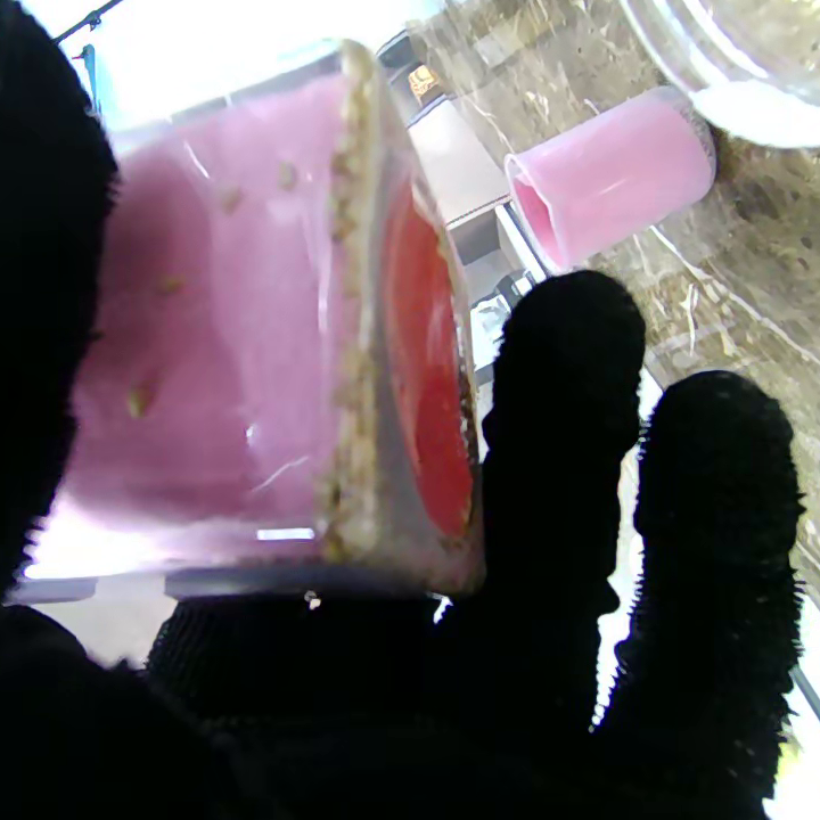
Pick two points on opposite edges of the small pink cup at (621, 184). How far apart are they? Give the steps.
Physical size: about 5.9 cm
Endpoints: (591, 119), (643, 230)
Size in the image = sqrt((643 - 591)^2 + (230 - 119)^2) = 123 px
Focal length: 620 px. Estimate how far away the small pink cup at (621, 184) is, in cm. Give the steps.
Distance from the camera = focal length * physical size / size in the image = 620 * 5.9 / 123 = 29.7 cm
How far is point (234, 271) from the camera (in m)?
0.073
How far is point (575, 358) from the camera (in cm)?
9.6
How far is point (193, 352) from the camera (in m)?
0.074
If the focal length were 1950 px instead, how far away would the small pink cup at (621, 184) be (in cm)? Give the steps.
Distance from the camera = focal length * physical size / size in the image = 1950 * 5.9 / 123 = 93.5 cm
